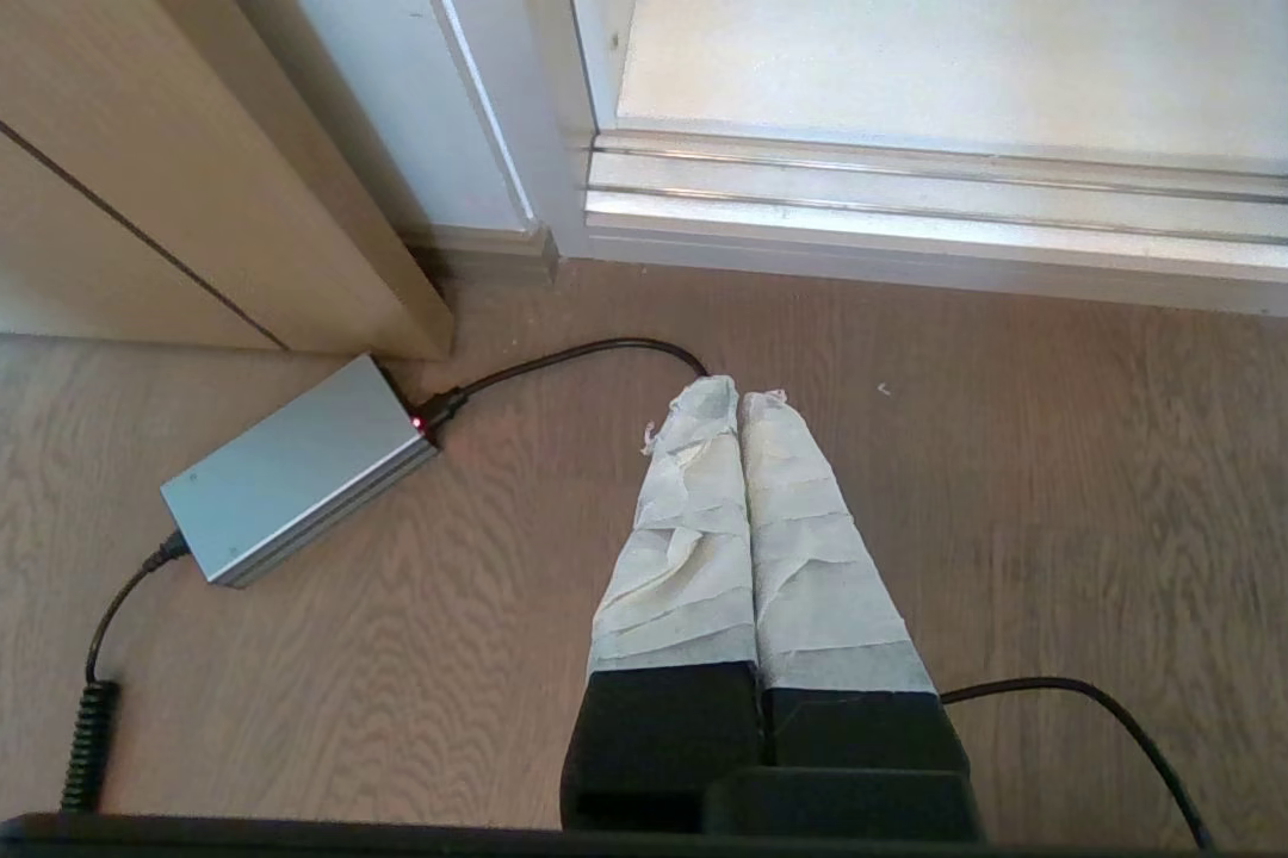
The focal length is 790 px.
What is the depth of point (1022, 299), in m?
0.744
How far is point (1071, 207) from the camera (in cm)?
68.7
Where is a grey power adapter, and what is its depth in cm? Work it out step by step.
Pixel: (271, 490)
Endpoints: (188, 545), (403, 405)
Span in pixels = √((403 − 188)² + (545 − 405)²) = 257 px
Actual span ≈ 21.0 cm
Distance = focal length × actual span / span in pixels = 790 × 21.0 / 257 = 64.6 cm
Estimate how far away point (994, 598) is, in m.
0.662
